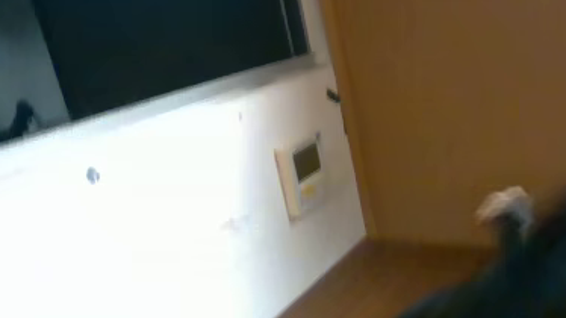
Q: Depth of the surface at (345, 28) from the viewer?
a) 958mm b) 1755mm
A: a)
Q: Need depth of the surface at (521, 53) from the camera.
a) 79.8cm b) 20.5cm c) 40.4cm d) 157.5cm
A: a)
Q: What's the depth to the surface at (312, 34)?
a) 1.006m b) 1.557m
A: a)
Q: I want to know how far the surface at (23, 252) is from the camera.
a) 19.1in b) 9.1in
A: a)
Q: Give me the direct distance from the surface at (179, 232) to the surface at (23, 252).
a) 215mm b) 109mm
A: a)
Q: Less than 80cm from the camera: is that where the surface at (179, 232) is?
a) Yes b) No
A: a)
